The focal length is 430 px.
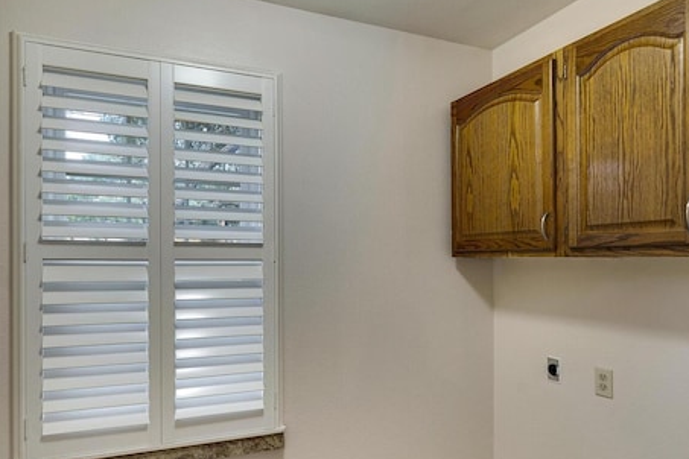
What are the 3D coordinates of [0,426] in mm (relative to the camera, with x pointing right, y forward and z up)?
(-1234, 1370, -707)

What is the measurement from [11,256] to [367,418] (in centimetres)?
165

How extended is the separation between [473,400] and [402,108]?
1.56 meters

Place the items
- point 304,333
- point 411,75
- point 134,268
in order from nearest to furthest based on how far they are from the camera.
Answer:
point 134,268 → point 304,333 → point 411,75

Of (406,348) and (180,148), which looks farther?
(406,348)

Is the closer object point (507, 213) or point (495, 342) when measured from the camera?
point (507, 213)

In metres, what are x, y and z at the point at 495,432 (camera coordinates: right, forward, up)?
(0.80, 2.35, -1.10)

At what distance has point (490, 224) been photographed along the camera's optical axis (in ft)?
6.70

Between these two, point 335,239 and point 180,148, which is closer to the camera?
point 180,148

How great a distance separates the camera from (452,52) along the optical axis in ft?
7.86

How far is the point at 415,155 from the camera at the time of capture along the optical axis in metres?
2.25

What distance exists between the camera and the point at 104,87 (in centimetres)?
159

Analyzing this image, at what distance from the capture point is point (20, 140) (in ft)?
4.78

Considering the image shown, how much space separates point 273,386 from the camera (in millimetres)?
1788

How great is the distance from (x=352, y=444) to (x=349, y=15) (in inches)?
79.2

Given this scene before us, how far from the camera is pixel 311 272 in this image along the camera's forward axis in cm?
194

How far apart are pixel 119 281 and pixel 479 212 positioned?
5.28 feet

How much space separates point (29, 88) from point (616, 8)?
2304 mm

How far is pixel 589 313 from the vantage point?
6.44ft

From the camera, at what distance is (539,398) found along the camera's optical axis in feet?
7.02

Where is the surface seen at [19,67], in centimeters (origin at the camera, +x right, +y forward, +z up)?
(-118, 147, 58)

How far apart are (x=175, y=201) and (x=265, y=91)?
62cm

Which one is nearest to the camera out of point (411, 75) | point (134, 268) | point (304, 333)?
point (134, 268)
